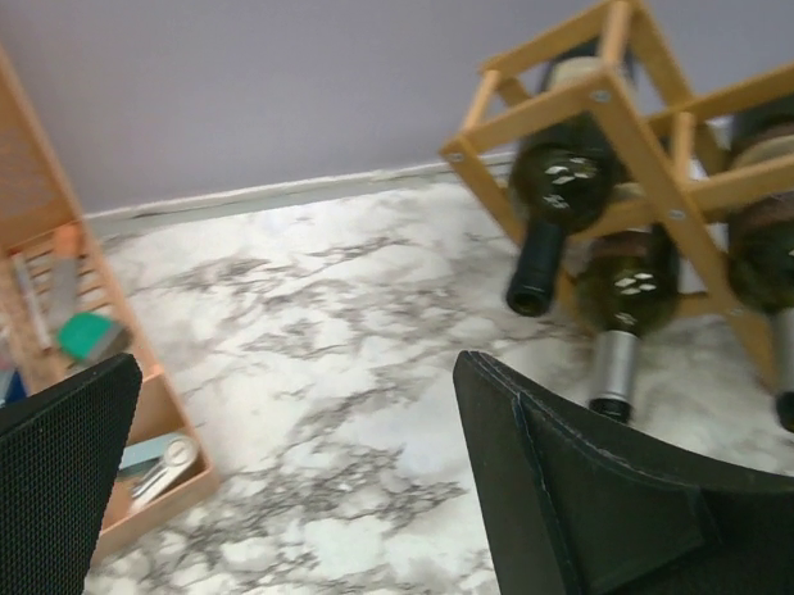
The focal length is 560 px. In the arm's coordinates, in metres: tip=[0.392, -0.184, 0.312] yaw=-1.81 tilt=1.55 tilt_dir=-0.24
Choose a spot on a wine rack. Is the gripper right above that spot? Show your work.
Wine rack: pixel (683, 203)
Spot straight below the gripper: (309, 592)
Offset right in the picture ≈ 0.245 m
Offset up in the picture ≈ 0.194 m
Picture right, in the arm's axes = (cos(yaw), sin(yaw)) = (cos(-1.81), sin(-1.81)) = (-0.237, -0.972)
Picture up, in the arm's axes = (-sin(yaw), cos(yaw)) = (0.972, -0.237)
Move = offset right × picture right + offset up × picture up = 0.245 × (-0.237, -0.972) + 0.194 × (0.972, -0.237) = (0.131, -0.284) m
Target = tip + move = (0.392, -0.184) + (0.131, -0.284) = (0.523, -0.468) m
Length of the move = √(0.131² + (-0.284)²) = 0.313 m
Lined up (within 0.02 m)? 0.313 ≥ 0.02, so no
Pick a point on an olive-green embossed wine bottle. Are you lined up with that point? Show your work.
Olive-green embossed wine bottle: pixel (629, 280)
Spot straight below the gripper: (309, 592)
Offset right in the picture ≈ 0.233 m
Offset up in the picture ≈ 0.182 m
Picture right, in the arm's axes = (cos(yaw), sin(yaw)) = (cos(-1.81), sin(-1.81)) = (-0.237, -0.972)
Picture up, in the arm's axes = (-sin(yaw), cos(yaw)) = (0.972, -0.237)
Move = offset right × picture right + offset up × picture up = 0.233 × (-0.237, -0.972) + 0.182 × (0.972, -0.237) = (0.122, -0.270) m
Target = tip + move = (0.392, -0.184) + (0.122, -0.270) = (0.514, -0.454) m
Length of the move = √(0.122² + (-0.270)²) = 0.296 m
Lined up (within 0.02 m)? 0.296 ≥ 0.02, so no
